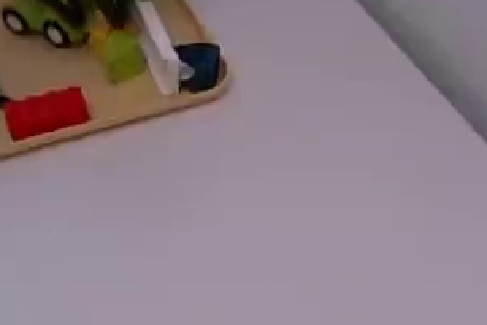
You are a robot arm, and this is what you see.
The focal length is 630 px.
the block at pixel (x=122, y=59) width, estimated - 3.8 centimeters
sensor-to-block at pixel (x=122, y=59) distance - 54.9 centimeters
